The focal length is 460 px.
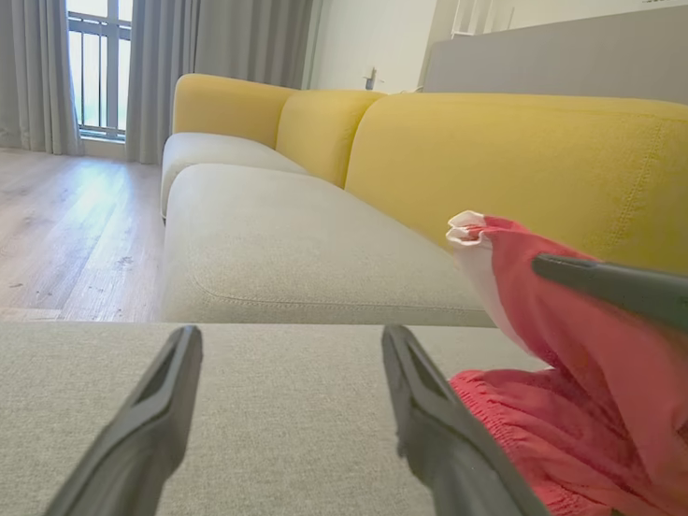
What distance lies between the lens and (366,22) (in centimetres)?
248.1

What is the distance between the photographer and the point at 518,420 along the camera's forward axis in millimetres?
266

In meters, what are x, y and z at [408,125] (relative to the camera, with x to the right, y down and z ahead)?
(0.174, -0.367, 1.345)

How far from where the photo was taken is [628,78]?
1093 mm

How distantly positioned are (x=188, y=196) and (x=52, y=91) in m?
2.784

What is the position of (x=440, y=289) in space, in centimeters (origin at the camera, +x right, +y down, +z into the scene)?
(15.0, 5.0, 74.2)

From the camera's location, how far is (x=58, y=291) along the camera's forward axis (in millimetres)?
1210

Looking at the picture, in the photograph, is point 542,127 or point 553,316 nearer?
point 553,316

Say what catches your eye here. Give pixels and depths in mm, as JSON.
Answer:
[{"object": "yellow-backed sofa", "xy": [512, 162], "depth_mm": 926}]

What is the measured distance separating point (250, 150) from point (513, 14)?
45.41 inches

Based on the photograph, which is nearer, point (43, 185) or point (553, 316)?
point (553, 316)

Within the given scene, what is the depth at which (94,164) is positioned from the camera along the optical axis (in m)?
2.987

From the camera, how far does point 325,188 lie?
1383 mm

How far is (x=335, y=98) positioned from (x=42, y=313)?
1392 millimetres

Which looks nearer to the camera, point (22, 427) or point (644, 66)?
point (22, 427)

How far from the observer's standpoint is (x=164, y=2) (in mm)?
3158

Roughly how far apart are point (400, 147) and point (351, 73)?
57.14 inches

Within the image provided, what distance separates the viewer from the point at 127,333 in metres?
0.369
